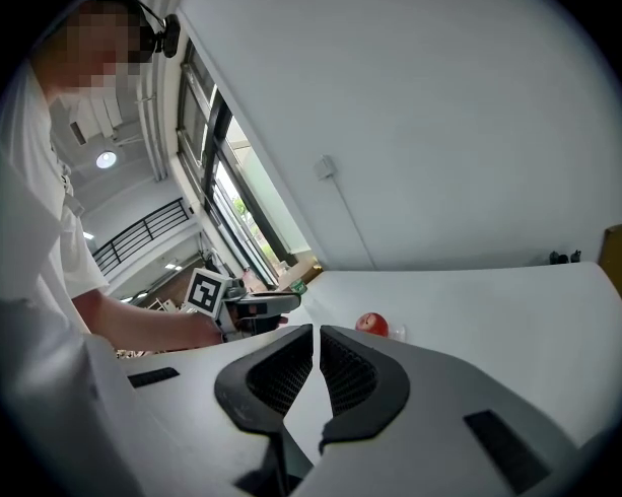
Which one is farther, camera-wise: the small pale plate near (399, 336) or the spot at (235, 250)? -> the spot at (235, 250)
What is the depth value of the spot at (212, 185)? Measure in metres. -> 2.308 metres
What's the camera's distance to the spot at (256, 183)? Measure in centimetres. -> 153.8 centimetres
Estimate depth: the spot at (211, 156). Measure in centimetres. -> 172.0 centimetres
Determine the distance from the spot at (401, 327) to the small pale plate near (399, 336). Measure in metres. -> 0.028 metres
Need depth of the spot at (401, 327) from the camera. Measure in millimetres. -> 324 millimetres
